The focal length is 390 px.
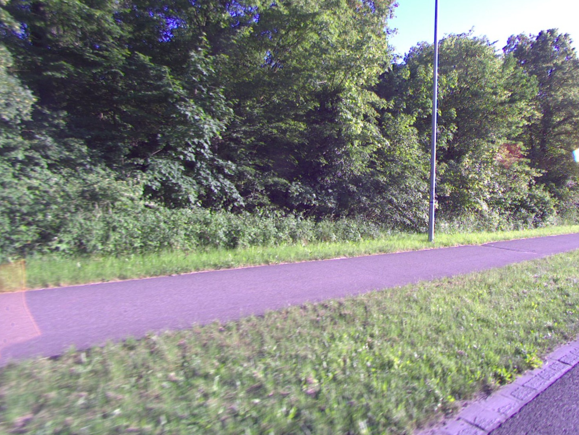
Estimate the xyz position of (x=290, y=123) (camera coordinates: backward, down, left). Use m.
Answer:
(-14.98, -3.44, -0.04)

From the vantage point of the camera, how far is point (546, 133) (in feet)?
90.7

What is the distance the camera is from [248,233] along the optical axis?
32.4 feet

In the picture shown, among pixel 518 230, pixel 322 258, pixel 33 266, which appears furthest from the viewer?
pixel 518 230

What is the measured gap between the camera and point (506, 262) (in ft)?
33.6

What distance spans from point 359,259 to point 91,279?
5.78 m

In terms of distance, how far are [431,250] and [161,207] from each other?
786 cm

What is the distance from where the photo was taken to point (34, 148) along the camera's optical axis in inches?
361

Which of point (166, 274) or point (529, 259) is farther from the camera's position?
point (529, 259)

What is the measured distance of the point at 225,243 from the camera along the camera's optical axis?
9574mm

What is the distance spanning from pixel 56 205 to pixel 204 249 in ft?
9.93

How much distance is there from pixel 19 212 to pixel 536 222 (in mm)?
23719

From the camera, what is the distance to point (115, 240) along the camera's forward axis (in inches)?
324

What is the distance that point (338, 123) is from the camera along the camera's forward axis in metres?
11.8

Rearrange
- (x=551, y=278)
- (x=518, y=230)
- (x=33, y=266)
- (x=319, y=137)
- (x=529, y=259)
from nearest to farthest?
(x=33, y=266), (x=551, y=278), (x=529, y=259), (x=319, y=137), (x=518, y=230)

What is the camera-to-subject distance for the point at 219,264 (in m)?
8.07

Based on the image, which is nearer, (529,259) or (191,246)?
(191,246)

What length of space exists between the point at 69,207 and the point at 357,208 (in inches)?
358

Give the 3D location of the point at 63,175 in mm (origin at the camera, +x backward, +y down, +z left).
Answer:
(-9293, -919, 5114)

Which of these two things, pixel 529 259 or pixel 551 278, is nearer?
pixel 551 278

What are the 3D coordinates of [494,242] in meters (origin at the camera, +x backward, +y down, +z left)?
(-14.56, 0.90, -7.82)

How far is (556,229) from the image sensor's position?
20.6 m

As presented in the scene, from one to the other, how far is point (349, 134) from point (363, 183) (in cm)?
182
